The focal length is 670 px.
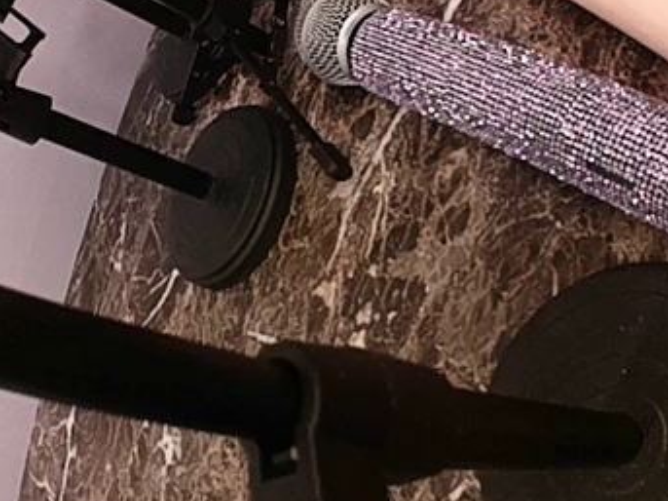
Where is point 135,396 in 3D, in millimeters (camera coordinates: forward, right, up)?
(78, -24, -18)

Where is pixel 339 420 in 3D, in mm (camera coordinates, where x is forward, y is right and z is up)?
(91, 1, -24)

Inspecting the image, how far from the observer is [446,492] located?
239mm

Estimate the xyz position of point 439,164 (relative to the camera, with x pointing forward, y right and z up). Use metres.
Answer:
(0.287, 0.046, 0.037)

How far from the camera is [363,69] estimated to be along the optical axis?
0.280m

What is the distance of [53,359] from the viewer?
71mm

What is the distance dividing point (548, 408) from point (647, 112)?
0.323 feet

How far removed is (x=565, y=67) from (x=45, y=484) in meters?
0.515

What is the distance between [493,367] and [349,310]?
83 millimetres

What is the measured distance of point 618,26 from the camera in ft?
0.702

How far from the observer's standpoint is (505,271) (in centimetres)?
24.7

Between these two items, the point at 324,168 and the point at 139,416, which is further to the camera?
the point at 324,168

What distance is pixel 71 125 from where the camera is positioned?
1.061 feet

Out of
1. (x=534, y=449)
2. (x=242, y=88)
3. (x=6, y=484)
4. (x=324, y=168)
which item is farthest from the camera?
(x=6, y=484)

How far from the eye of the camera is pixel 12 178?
1.825 feet

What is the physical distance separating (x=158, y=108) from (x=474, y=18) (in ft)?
1.031

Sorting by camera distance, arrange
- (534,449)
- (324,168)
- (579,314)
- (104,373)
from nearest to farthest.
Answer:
(104,373)
(534,449)
(579,314)
(324,168)

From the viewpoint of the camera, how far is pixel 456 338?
0.256 meters

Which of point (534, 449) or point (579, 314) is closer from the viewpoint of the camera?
point (534, 449)

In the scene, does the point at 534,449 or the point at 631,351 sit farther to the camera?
the point at 631,351

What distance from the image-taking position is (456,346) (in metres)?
0.255

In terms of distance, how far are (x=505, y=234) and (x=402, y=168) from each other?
6.9 cm

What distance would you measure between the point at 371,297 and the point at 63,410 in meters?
0.344
